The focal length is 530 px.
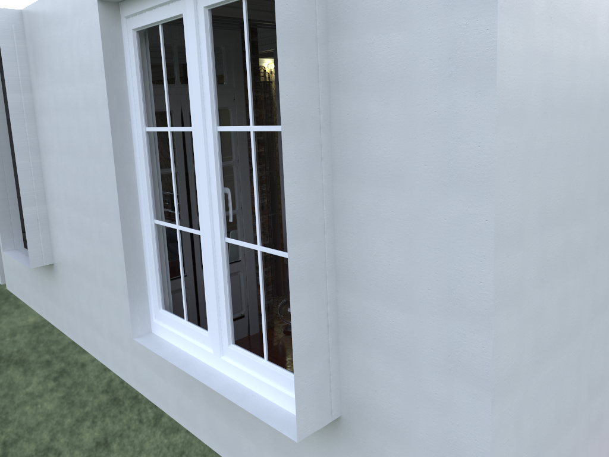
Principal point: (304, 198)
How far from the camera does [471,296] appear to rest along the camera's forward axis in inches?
69.3

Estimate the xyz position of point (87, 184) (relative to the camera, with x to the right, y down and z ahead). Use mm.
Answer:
(-1689, -111, 4103)

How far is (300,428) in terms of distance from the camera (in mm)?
2156

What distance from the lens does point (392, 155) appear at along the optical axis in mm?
1914

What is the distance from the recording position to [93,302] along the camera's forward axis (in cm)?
439

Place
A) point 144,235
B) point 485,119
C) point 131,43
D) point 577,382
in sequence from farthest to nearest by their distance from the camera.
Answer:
point 144,235 → point 131,43 → point 577,382 → point 485,119

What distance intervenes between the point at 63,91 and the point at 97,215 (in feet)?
3.43

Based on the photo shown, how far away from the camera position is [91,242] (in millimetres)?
4231

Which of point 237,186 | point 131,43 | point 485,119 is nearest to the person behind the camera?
point 485,119

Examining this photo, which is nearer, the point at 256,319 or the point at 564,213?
the point at 564,213

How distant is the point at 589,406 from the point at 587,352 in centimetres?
30

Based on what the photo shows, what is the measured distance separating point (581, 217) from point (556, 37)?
0.77m

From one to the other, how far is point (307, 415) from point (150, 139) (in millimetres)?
1873

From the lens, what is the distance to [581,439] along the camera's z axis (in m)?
2.45

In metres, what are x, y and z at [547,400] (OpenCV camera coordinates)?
(0.97, 0.81, 2.11)

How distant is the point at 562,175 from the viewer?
2003mm

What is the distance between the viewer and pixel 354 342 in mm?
2201

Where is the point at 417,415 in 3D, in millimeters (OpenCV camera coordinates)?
(432, 825, 2007)

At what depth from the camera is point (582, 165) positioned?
214 cm

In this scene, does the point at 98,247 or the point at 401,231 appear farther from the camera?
the point at 98,247

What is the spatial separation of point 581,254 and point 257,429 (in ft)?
6.06

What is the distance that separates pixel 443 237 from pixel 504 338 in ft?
1.30

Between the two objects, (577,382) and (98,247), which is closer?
(577,382)
